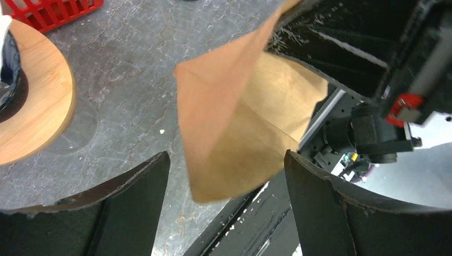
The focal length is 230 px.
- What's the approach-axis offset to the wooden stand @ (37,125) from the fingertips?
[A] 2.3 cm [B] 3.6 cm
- B
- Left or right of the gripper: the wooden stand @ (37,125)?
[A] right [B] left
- B
